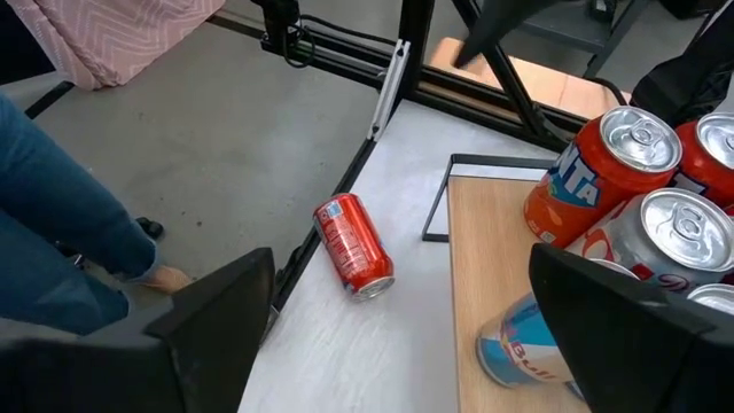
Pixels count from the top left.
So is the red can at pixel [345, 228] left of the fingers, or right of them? left
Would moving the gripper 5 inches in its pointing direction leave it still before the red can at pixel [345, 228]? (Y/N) Y
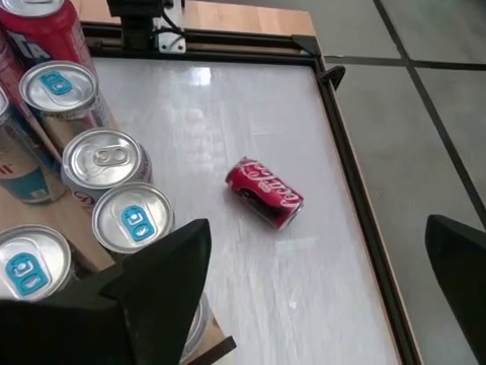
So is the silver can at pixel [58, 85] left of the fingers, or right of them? left
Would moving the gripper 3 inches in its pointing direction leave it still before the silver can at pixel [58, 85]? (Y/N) Y
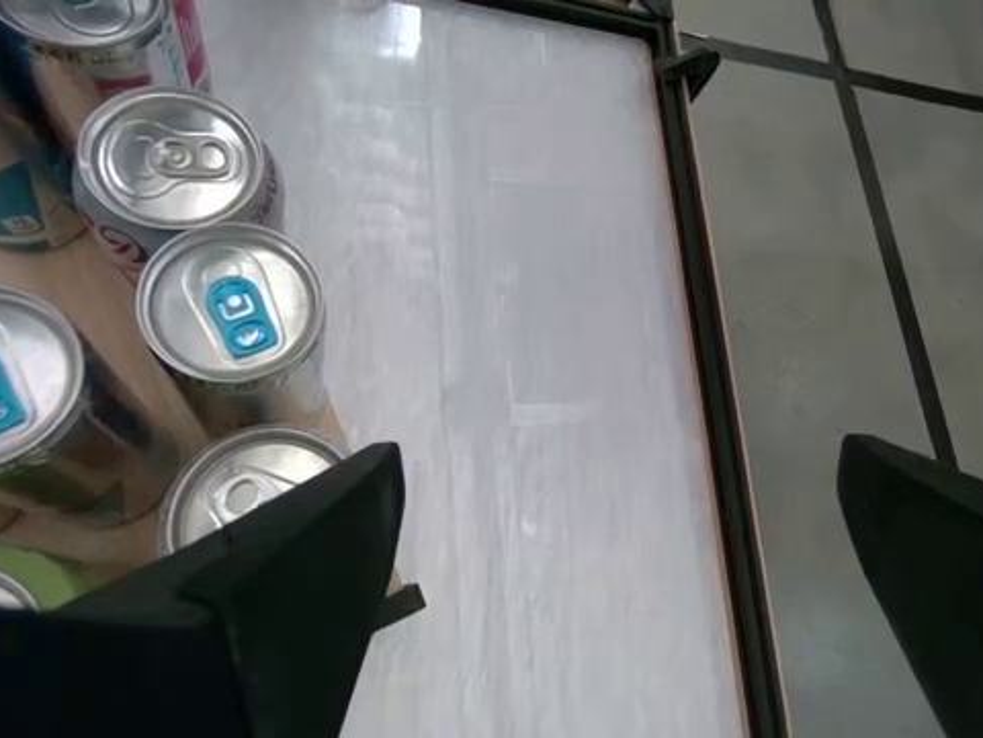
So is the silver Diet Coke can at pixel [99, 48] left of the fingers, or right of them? left
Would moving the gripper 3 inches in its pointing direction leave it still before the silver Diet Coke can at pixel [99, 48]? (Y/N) Y
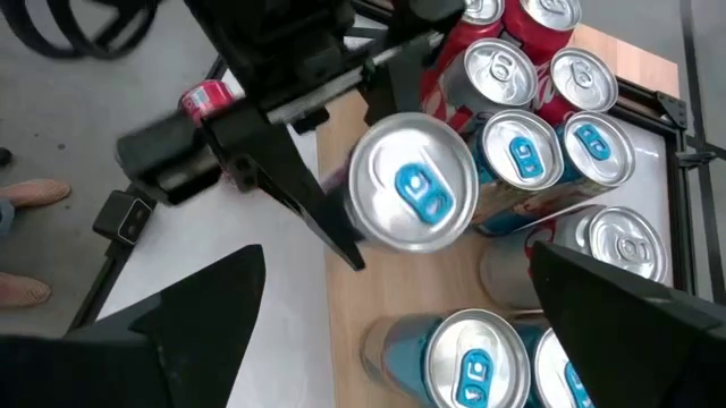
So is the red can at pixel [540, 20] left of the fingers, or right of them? right
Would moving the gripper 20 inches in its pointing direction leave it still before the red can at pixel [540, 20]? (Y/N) N
